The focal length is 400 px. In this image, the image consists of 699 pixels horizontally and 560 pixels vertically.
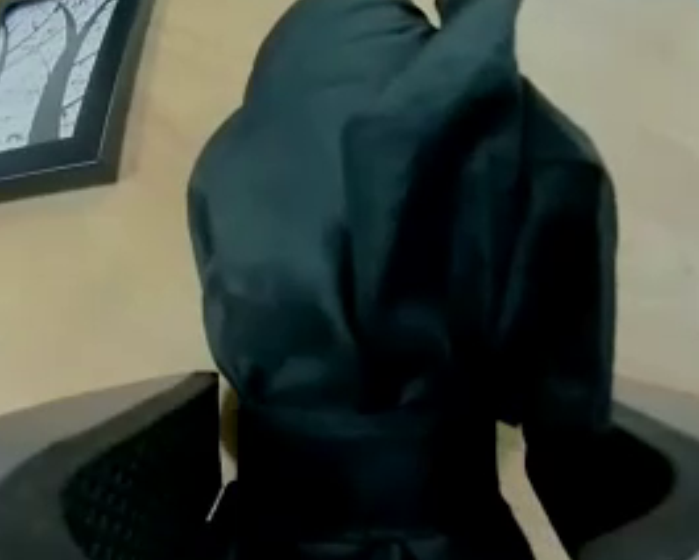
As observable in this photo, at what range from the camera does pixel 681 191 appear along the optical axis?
13.8 cm

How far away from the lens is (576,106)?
15.2 centimetres

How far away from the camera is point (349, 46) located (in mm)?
93

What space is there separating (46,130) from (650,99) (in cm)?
28.4

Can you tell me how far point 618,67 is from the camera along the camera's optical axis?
163 mm

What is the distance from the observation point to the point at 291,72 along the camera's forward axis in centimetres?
9.5

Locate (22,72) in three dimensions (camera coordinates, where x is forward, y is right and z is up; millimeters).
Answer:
(146, -162, 90)

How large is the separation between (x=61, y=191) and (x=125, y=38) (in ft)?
0.266

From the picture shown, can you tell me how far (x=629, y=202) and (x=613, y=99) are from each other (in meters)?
0.062

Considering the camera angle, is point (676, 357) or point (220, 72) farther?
point (220, 72)

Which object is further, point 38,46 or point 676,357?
point 38,46

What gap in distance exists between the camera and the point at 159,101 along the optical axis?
0.150 metres

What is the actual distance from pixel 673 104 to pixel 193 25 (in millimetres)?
256

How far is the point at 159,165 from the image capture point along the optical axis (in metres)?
0.139

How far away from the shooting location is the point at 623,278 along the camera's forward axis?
126mm

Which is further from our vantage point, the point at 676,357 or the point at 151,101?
the point at 151,101

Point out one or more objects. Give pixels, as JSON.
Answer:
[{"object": "folded umbrella", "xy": [399, 397]}]

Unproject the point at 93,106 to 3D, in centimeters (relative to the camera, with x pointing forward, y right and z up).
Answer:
(13.8, -10.7, 6.6)
